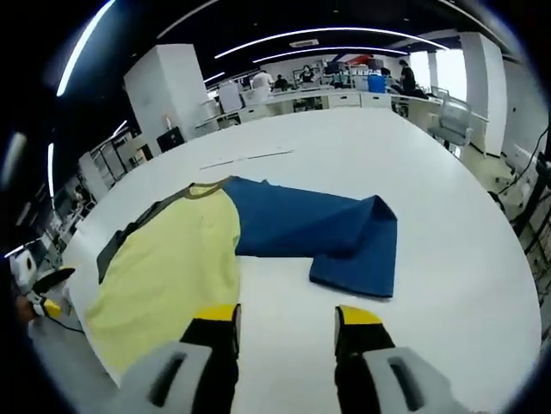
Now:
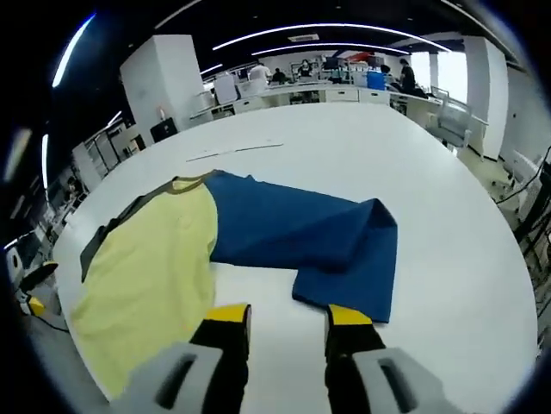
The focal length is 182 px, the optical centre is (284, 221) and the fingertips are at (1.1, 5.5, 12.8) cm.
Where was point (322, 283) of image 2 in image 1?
[334, 267]
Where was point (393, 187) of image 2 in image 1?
[393, 187]
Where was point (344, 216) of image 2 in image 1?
[349, 212]
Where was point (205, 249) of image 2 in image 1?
[230, 244]
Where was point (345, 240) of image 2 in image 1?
[351, 231]
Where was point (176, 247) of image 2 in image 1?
[199, 245]
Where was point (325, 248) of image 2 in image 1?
[335, 238]
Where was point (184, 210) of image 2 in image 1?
[205, 212]
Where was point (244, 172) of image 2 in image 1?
[259, 178]
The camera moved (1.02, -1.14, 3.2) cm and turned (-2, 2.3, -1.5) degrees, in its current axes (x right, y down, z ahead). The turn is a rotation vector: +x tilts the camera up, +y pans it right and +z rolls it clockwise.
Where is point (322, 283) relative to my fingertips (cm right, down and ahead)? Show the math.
Same point in image 1: (334, 267)
Lens distortion: small
With the camera's turn undone = (334, 267) rotated by (2, -2.3, 1.5) degrees = (325, 261)
Shift in y = 261 - 283 = -22 px
Pixels from centre = 261 - 221 = 40 px
Depth = (focal length · move down - pixels from centre · move ahead) / shift = (182 · (-1.14) - 40 · 3.2) / (-22) = (-207.48 - 128) / (-22) = -335.48 / (-22) = 15.2 cm
Right of the camera ≈ 3.4 cm
Down from the camera ≈ 5.5 cm
Offset = (right, down, depth) - fingertips = (3.4, 5.5, 15.2) - (1.1, 5.5, 12.8) = (2.3, 0.0, 2.4) cm
Between the fingers? no
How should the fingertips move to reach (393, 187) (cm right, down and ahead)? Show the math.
Same point in image 1: (393, 187)
Lens distortion: too large to triangulate
Depth ≈ 23.1 cm
Right of the camera ≈ 16.0 cm
Down from the camera ≈ -5.0 cm
Offset = (right, down, depth) - fingertips = (16.0, -5.0, 23.1) - (1.1, 5.5, 12.8) = (14.9, -10.5, 10.3) cm
Between the fingers? no
